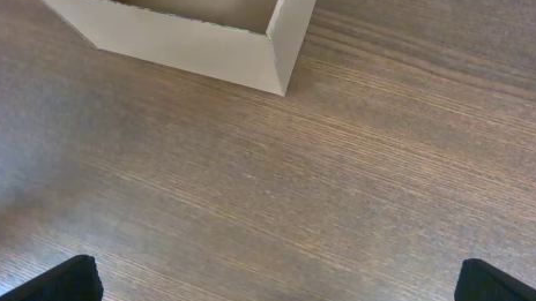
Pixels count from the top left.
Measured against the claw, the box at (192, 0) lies left.
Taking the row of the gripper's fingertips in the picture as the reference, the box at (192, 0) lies above it.
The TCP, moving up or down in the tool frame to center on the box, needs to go 41 mm up.
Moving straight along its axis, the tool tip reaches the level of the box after 317 mm.
